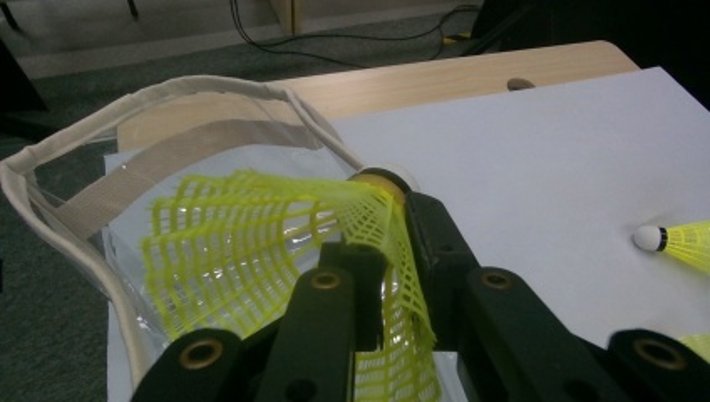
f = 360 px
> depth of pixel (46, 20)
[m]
About 1.453m from the camera.
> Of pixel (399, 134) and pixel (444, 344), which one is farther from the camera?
I think pixel (399, 134).
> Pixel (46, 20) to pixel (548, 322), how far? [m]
2.031m
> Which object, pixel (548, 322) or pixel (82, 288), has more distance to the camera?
Pixel (82, 288) sits farther back.
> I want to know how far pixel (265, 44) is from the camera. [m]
Roughly 1.530m from the viewpoint.
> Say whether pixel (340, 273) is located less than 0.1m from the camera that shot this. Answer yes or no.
Yes.
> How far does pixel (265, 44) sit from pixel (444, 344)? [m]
Around 1.658m, point to point.
